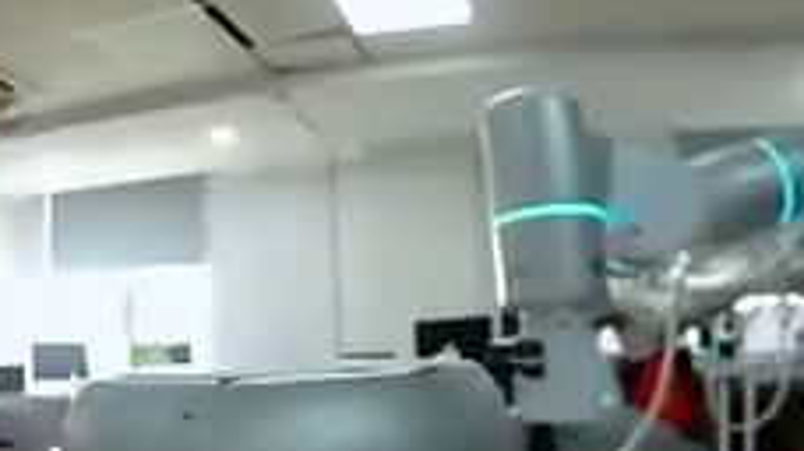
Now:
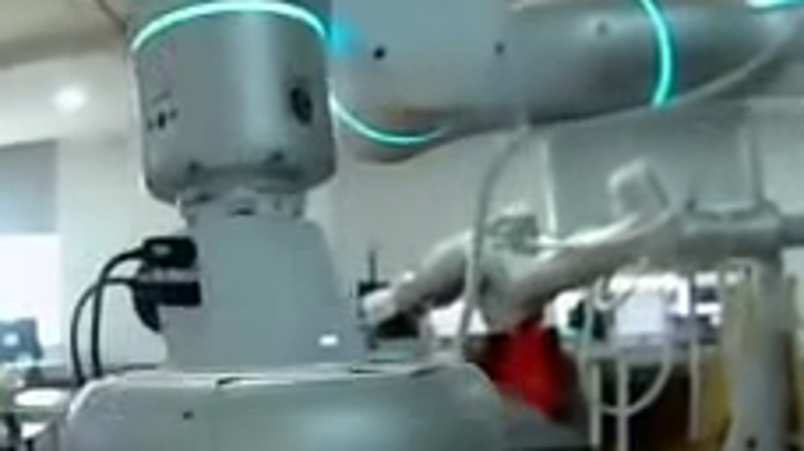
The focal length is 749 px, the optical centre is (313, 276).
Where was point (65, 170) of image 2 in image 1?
[215, 203]
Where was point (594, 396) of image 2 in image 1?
[722, 413]
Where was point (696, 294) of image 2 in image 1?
out of view
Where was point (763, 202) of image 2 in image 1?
out of view
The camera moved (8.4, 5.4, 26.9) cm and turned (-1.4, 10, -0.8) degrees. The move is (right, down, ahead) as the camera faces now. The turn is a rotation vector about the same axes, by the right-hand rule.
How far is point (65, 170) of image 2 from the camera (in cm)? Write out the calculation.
Same point in image 1: (215, 203)
Lens distortion: too large to triangulate
Depth ~ 474.1 cm
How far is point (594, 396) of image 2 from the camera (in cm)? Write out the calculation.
Same point in image 1: (722, 413)
Lens distortion: too large to triangulate
Depth ~ 433.1 cm
